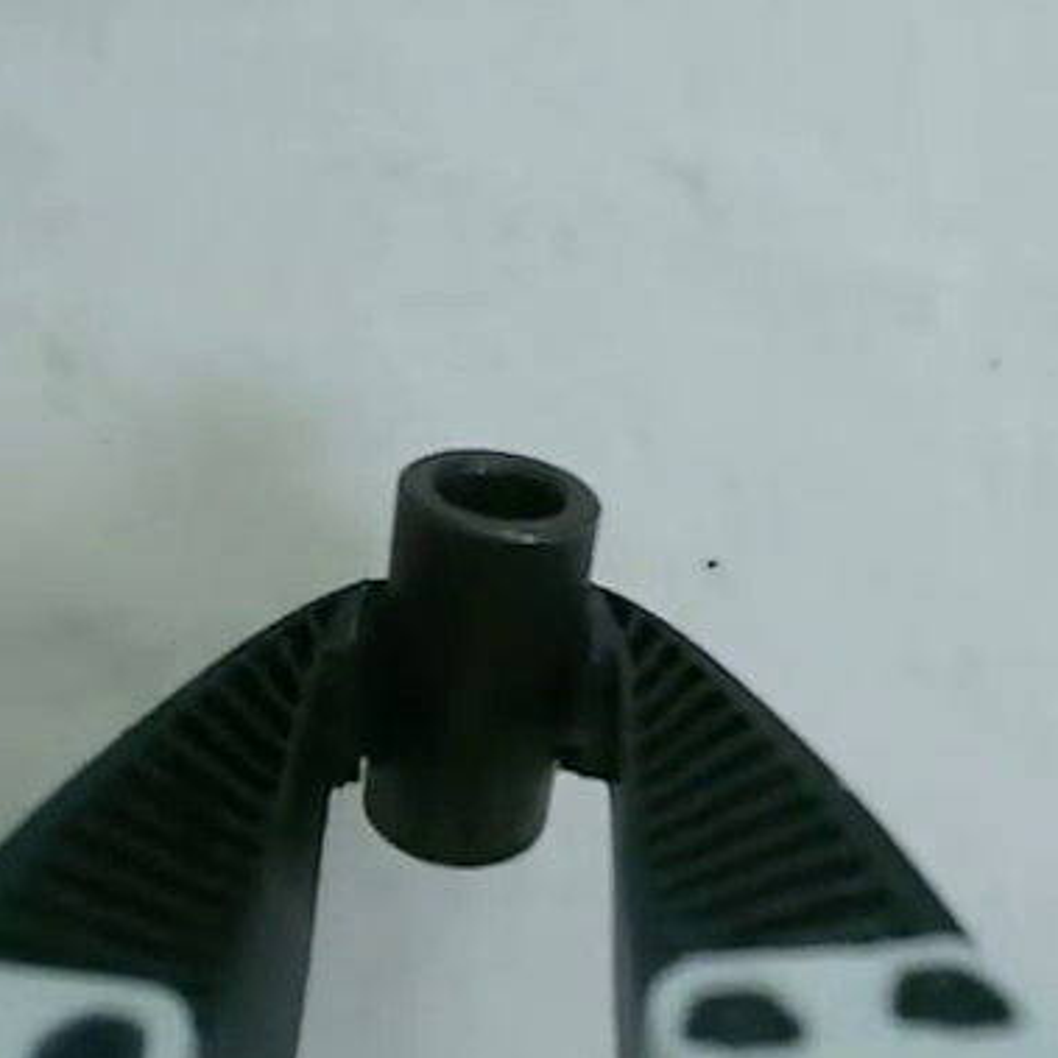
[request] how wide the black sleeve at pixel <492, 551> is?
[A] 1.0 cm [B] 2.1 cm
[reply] B
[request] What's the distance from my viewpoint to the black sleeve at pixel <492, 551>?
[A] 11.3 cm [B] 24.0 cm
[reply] A
